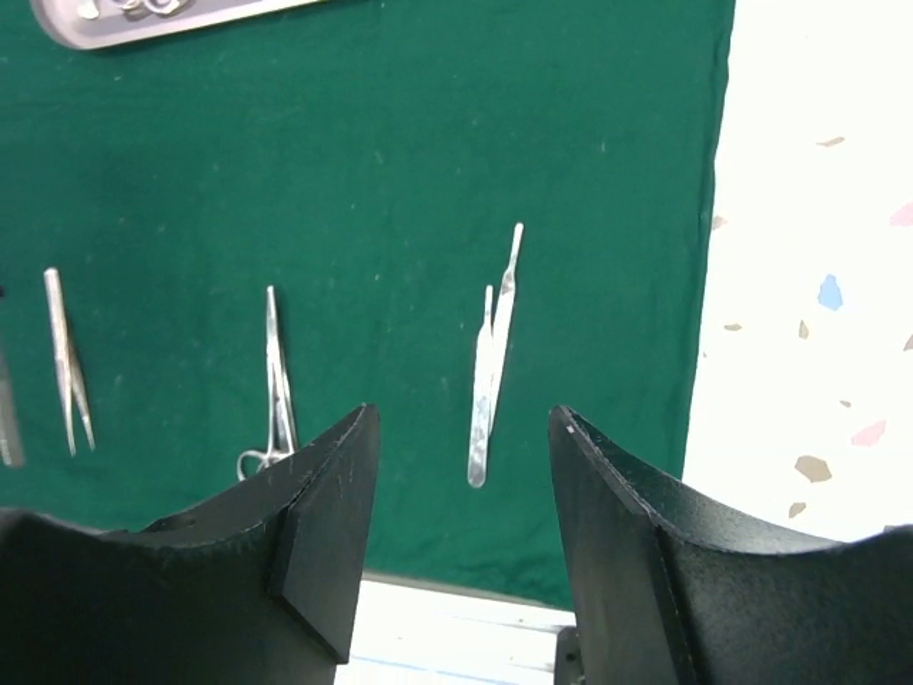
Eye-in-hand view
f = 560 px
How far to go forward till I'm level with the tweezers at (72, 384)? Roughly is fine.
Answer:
Roughly 16 cm
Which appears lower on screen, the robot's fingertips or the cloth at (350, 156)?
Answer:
The robot's fingertips
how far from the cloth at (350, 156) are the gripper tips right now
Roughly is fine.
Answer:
Roughly 24 cm
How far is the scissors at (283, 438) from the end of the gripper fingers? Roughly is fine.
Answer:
Roughly 26 cm
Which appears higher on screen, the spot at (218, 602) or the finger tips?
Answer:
The finger tips
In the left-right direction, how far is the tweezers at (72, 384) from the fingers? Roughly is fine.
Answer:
Left 29 cm
